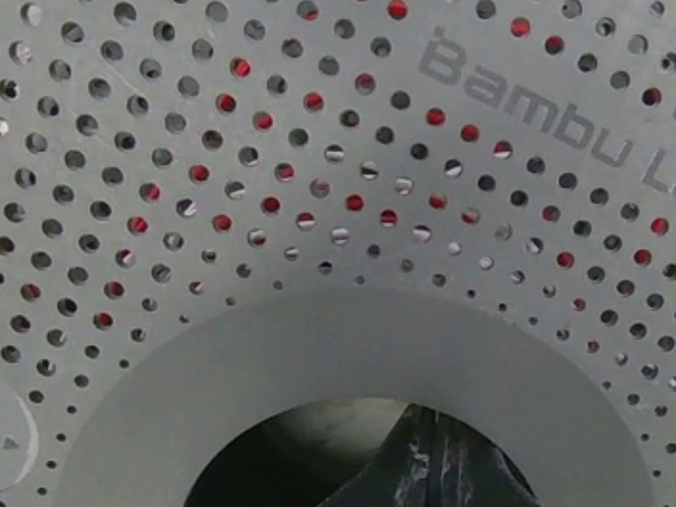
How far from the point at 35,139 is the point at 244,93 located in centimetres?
2.6

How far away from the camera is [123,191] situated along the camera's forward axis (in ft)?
0.348

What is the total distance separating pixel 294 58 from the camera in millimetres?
100

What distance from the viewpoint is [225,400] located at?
114mm

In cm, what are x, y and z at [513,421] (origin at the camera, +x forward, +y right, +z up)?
(11.2, 2.4, -2.3)

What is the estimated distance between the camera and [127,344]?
0.112 metres

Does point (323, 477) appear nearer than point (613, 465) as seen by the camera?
No

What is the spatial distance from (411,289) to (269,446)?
3.9cm

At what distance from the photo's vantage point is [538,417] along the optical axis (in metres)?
0.112

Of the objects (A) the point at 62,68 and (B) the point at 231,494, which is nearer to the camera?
(A) the point at 62,68

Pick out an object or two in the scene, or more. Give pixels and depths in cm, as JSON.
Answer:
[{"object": "perforated grey spool", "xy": [529, 135], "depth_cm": 10.0}]

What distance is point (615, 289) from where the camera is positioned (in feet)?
0.343

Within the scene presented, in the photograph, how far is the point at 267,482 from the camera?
0.132m

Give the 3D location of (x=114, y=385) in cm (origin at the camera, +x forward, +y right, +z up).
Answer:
(11.4, -2.9, -1.7)

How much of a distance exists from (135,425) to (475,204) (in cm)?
5.4

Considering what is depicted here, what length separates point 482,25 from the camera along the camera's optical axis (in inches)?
3.83

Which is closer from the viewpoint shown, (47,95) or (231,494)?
(47,95)
